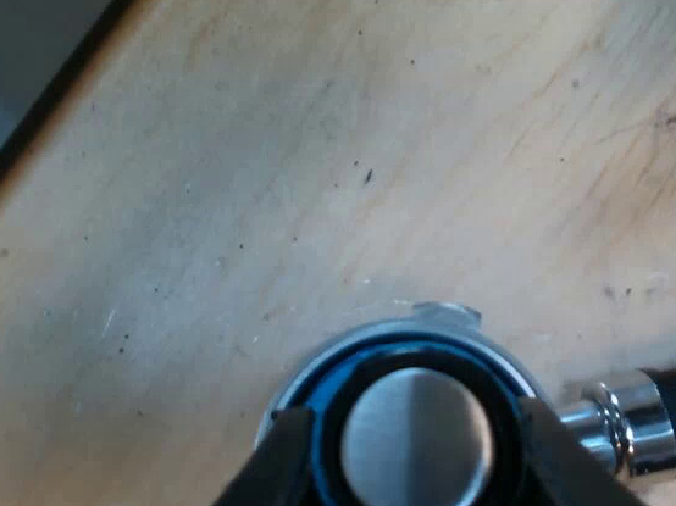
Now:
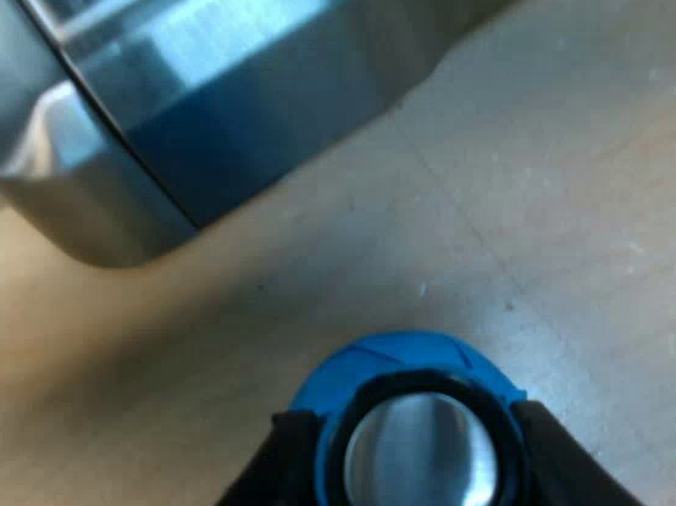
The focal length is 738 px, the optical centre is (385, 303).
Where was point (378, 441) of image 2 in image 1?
moved
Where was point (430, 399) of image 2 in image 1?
moved
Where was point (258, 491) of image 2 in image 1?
on the gripper
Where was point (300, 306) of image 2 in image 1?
out of view
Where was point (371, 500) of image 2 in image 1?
moved
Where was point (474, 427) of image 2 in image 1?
moved
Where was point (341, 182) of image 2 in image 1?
out of view
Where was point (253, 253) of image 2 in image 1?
out of view
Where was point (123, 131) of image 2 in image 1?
out of view
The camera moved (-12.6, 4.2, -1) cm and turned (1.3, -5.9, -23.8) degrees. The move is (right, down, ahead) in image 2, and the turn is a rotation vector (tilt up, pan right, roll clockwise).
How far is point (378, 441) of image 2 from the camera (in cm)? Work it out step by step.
Same point in image 1: it moved, so can't triangulate
Estimated depth ≈ 8.7 cm
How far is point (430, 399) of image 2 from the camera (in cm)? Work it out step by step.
Same point in image 1: it moved, so can't triangulate
Estimated depth ≈ 8.8 cm
